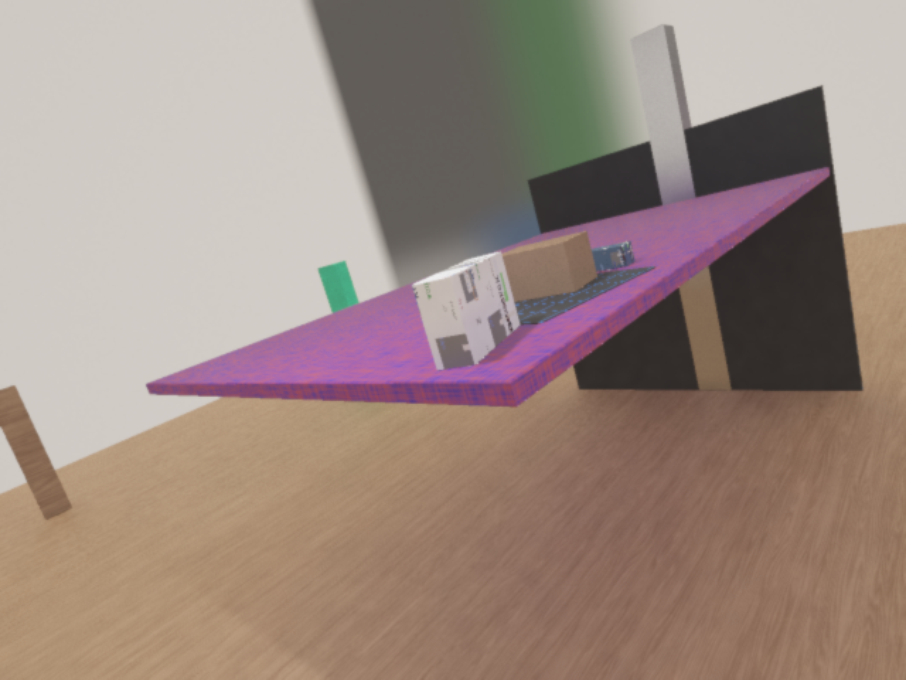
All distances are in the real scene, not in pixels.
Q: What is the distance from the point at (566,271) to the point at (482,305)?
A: 0.264 m
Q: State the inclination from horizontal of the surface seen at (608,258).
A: 90 deg
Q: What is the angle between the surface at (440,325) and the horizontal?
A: 90 deg
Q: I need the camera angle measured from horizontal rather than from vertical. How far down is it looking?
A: 12 deg
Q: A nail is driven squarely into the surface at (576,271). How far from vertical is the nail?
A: 89 deg
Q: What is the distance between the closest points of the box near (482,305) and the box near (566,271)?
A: 0.164 m
